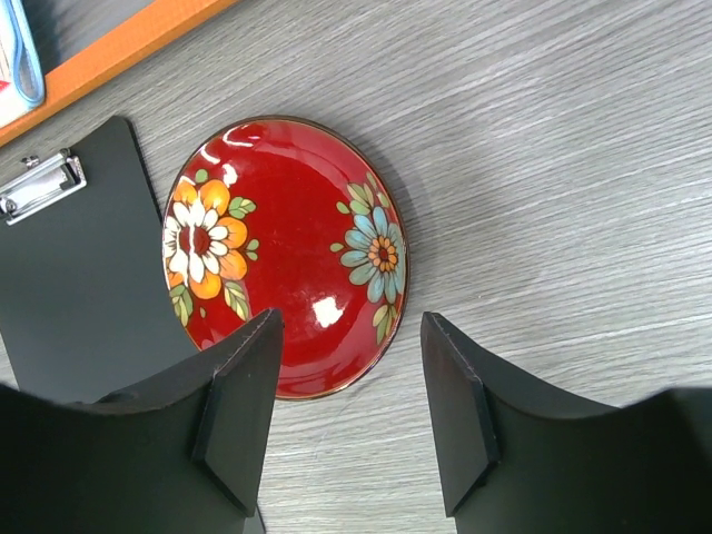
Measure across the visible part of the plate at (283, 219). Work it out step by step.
Physical size ≈ 14.9 cm
Opposite edges: (175, 183), (399, 323)
Size in pixels = √((399 − 175)² + (323 − 183)²) = 264 px
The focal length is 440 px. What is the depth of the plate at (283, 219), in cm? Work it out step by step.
Distance = focal length × physical size / size in pixels = 440 × 14.9 / 264 = 24.8 cm
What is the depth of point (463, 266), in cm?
22.0
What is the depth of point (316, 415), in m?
0.266
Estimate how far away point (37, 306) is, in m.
0.349
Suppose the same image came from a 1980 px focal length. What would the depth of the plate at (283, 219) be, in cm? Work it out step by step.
Distance = focal length × physical size / size in pixels = 1980 × 14.9 / 264 = 111.8 cm
